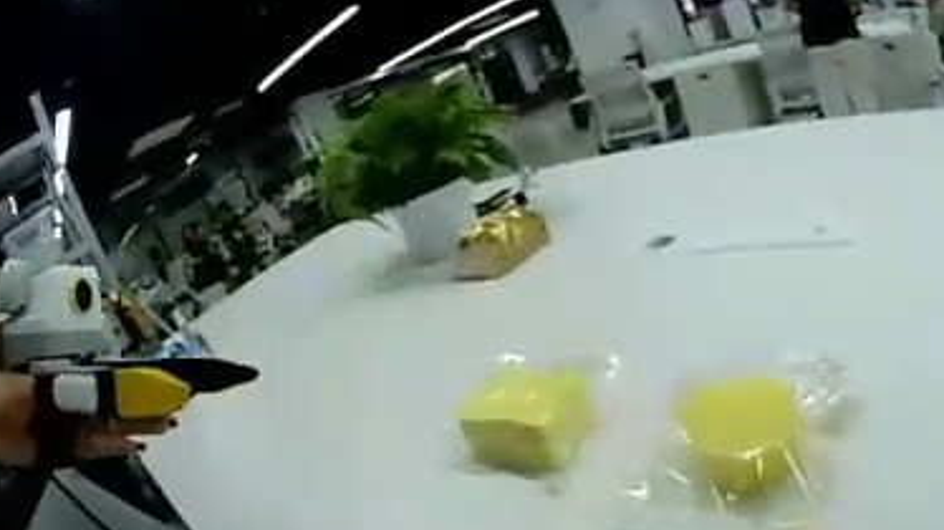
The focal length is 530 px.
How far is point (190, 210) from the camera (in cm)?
554.4
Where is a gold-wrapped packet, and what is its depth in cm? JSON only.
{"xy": [503, 246], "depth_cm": 78.1}
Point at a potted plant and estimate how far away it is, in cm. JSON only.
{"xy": [412, 162], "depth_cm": 87.5}
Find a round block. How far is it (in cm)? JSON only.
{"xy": [743, 432], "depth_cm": 28.1}
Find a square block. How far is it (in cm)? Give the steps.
Position in the image: (526, 415)
Edge pixels: (460, 420), (596, 420)
Size in pixels = 596 - 460 = 136 px
Actual size ≈ 10.5 cm
Distance = focal length * actual size / size in pixels = 530 * 10.5 / 136 = 40.9 cm
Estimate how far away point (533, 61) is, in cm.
560.9
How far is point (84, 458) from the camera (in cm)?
30.0
